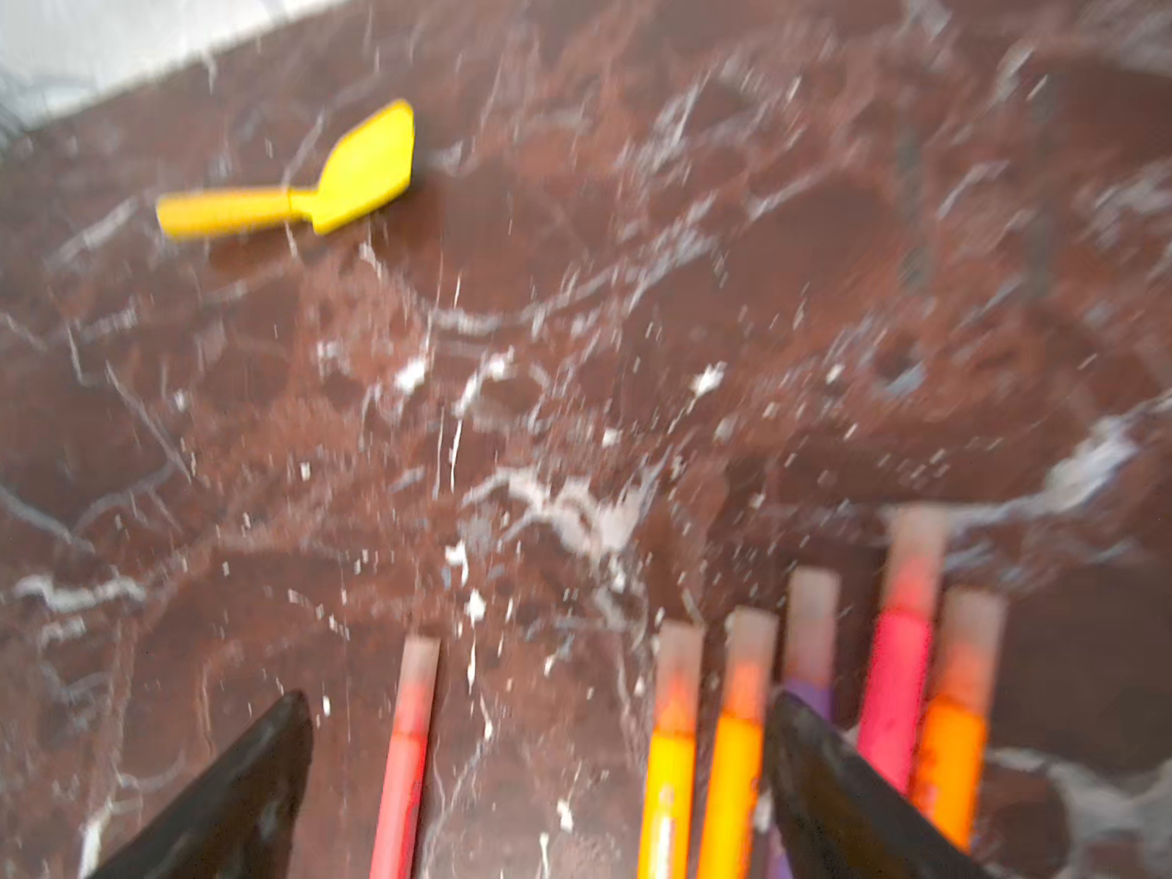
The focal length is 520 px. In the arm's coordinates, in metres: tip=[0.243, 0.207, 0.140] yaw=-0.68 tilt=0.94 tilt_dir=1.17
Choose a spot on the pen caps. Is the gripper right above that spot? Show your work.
Pen caps: pixel (680, 644)
Where the gripper would land: (639, 690)
Offset right in the image ≈ 0.017 m
Offset up in the image ≈ 0.015 m
Image right, in the arm's axes = (cos(yaw), sin(yaw)) = (cos(-0.68), sin(-0.68)) = (0.778, -0.629)
Image up, in the arm's axes = (-sin(yaw), cos(yaw)) = (0.629, 0.778)
Move = offset right × image right + offset up × image up = 0.017 × (0.778, -0.629) + 0.015 × (0.629, 0.778) = (0.023, 0.001) m
New position = tip + move = (0.243, 0.207) + (0.023, 0.001) = (0.266, 0.208) m
Distance to move = √(0.023² + 0.001²) = 0.023 m
Lined up (within 0.02 m)? 0.023 ≥ 0.02, so no
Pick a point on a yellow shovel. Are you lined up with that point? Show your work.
Yellow shovel: pixel (364, 172)
Where the gripper would land: (639, 690)
Offset right in the image ≈ -0.152 m
Offset up in the image ≈ 0.288 m
Image right, in the arm's axes = (cos(yaw), sin(yaw)) = (cos(-0.68), sin(-0.68)) = (0.778, -0.629)
Image up, in the arm's axes = (-sin(yaw), cos(yaw)) = (0.629, 0.778)
Move = offset right × image right + offset up × image up = -0.152 × (0.778, -0.629) + 0.288 × (0.629, 0.778) = (0.063, 0.320) m
New position = tip + move = (0.243, 0.207) + (0.063, 0.320) = (0.306, 0.527) m
Distance to move = √(0.063² + 0.320²) = 0.326 m
Lined up (within 0.02 m)? 0.326 ≥ 0.02, so no
